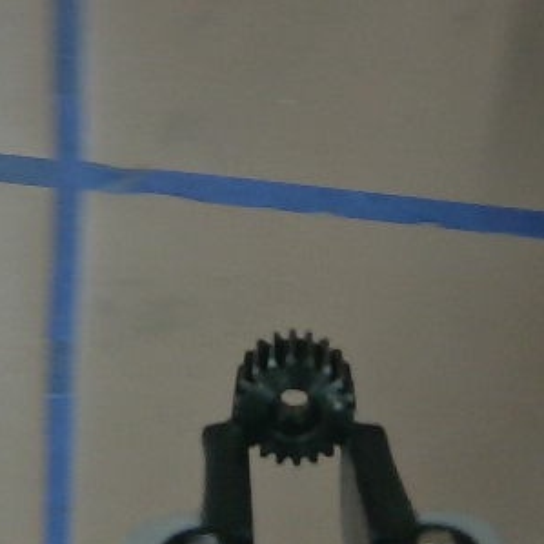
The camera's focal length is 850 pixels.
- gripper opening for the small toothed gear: 1 inch
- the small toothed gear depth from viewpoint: 6 inches
